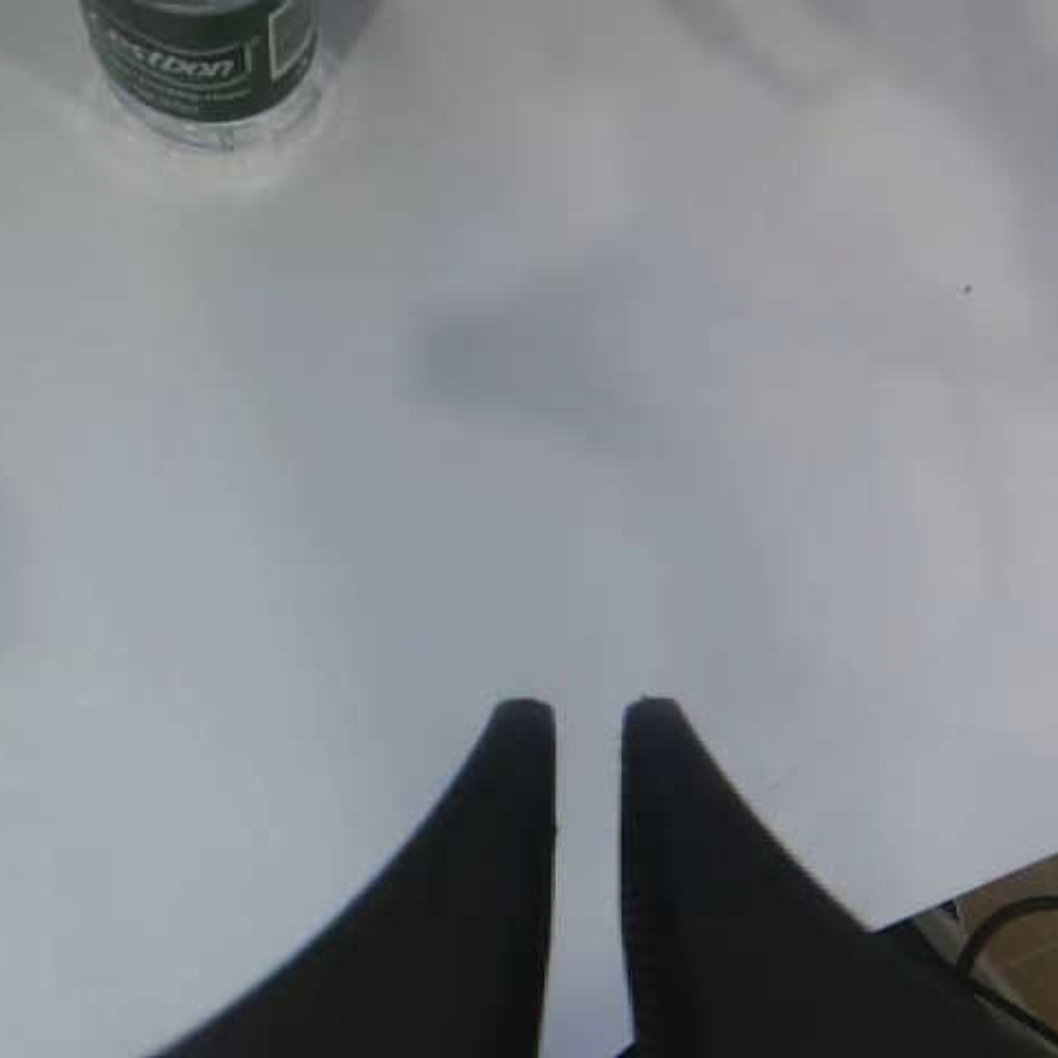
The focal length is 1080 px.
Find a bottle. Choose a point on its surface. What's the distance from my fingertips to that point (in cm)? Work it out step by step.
Where the fingertips would meet: pixel (589, 779), depth ≈ 12.0 cm
Bottle: pixel (223, 76), depth ≈ 27.0 cm
Ahead = object depth - fingertip depth = 27.0 - 12.0 = 15.0 cm
Right of the fingertips ≈ -8.8 cm
Down from the fingertips ≈ -13.5 cm
Distance = √(ahead² + right² + down²) = √(15.0² + (-8.8)² + (-13.5)²) = 22.0 cm
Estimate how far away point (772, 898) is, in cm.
7.9
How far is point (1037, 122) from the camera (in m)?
0.385
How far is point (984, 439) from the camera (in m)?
0.364
